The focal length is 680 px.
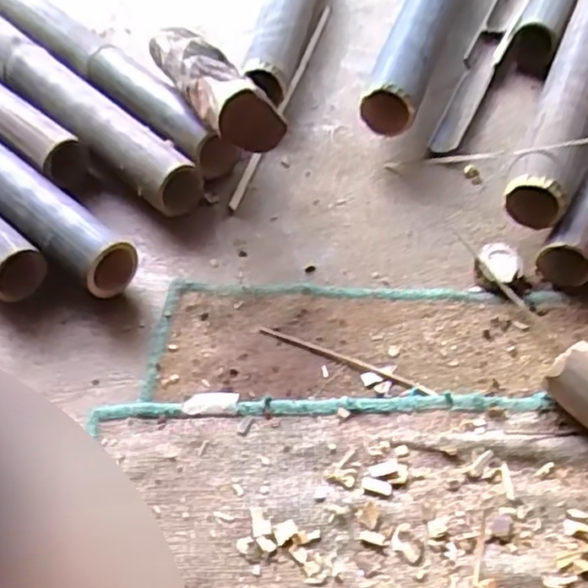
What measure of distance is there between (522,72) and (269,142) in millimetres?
361

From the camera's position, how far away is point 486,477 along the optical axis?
0.540 meters

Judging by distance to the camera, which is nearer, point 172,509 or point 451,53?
point 172,509

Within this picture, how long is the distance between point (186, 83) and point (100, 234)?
0.624 ft

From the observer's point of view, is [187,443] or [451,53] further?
[451,53]

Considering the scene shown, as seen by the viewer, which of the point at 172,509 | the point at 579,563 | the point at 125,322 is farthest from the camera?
the point at 125,322

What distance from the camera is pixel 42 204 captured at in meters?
0.690

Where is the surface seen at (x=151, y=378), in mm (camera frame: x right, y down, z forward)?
(-132, 79, 628)

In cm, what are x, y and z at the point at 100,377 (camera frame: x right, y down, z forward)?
(-17.9, 7.8, 63.2)

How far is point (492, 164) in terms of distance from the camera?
768 mm

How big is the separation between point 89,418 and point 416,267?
347mm

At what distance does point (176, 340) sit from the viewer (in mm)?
648

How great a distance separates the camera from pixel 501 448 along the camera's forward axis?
0.551 metres

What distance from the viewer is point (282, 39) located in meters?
0.820

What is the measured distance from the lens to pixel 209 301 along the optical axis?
26.46 inches

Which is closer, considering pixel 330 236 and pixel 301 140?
pixel 330 236

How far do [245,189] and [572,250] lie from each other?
345mm

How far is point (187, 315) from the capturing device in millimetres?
664

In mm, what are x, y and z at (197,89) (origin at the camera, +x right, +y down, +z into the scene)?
(-93, -196, 692)

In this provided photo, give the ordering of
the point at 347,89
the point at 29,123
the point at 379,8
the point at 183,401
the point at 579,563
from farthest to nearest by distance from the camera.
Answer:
the point at 379,8
the point at 347,89
the point at 29,123
the point at 183,401
the point at 579,563

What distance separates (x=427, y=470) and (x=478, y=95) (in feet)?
1.520

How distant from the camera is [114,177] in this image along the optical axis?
783 millimetres

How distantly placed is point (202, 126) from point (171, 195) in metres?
0.077
